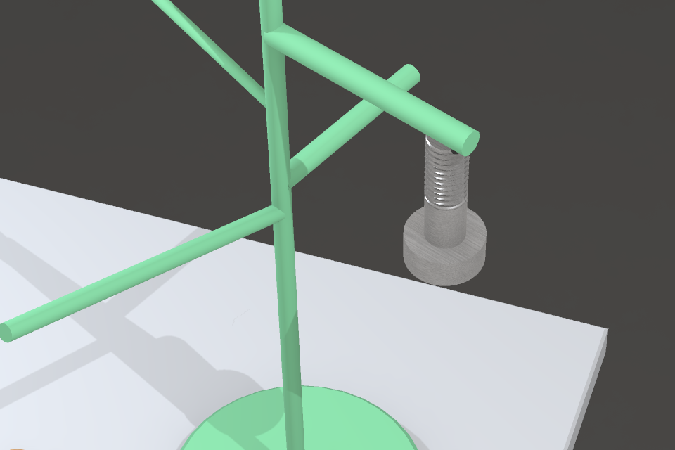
Quick one: depth of point [340, 448]?
4.0 ft
Quick one: depth of point [369, 433]?
4.0 ft
Quick one: depth of the bolt at [444, 223]?
3.0 ft
Quick one: depth of point [406, 133]?
8.0 ft
Quick one: depth of point [104, 301]?
4.3 ft
Quick one: depth of point [624, 323]?
7.4 ft
Tell me whether point [383, 108] is closer to the camera than point [84, 120]. True or false?
True
Give an estimate of the distance between point [84, 120] and the bolt at [444, 223].
5.2 ft
